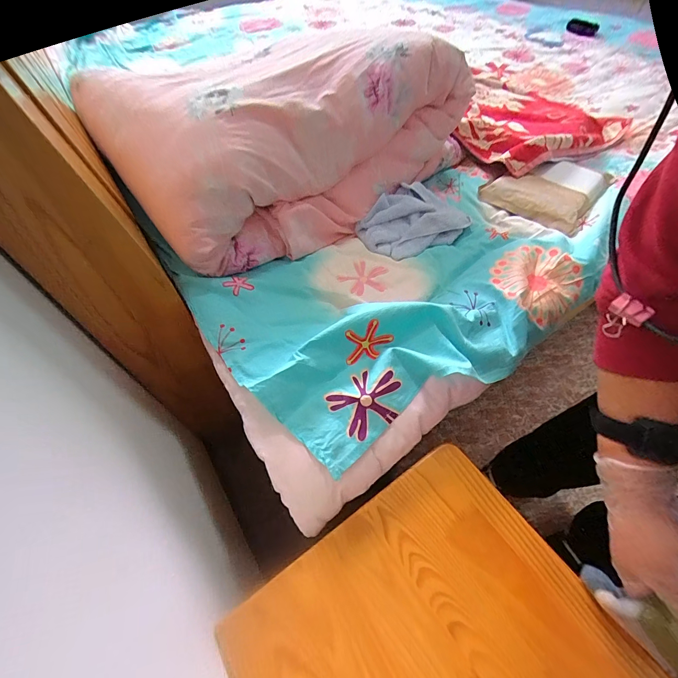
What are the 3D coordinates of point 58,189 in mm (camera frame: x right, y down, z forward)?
(-282, -151, 342)

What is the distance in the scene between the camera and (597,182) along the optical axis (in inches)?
28.03

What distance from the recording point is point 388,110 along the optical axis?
1.947 feet

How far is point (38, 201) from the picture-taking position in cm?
33.9

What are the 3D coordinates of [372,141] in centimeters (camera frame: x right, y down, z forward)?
(6.0, -35.1, 60.3)

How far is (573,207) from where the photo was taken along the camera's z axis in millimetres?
647

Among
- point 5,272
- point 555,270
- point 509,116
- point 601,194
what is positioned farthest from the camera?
point 509,116

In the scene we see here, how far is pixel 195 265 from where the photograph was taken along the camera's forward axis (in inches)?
21.00

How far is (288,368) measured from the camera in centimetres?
41.2

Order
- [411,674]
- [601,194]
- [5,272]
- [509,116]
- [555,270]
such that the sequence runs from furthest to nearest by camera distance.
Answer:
[509,116] > [601,194] > [555,270] > [5,272] > [411,674]

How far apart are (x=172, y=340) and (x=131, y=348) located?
6.2 cm

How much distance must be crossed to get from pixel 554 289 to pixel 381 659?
1.765 feet

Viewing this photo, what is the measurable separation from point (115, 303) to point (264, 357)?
0.213 metres

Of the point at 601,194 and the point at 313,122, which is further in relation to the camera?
the point at 601,194

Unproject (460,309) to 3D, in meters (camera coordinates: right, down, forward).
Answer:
(0.180, -0.044, 0.504)

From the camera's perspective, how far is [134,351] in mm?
532

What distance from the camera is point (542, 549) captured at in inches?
14.91

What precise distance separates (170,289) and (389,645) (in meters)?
0.511

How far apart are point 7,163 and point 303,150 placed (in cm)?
37.8

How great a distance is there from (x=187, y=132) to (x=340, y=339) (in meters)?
0.390

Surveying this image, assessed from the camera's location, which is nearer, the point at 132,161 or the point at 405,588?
the point at 405,588

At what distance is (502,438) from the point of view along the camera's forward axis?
35.52 inches

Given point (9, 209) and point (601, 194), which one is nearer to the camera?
point (9, 209)
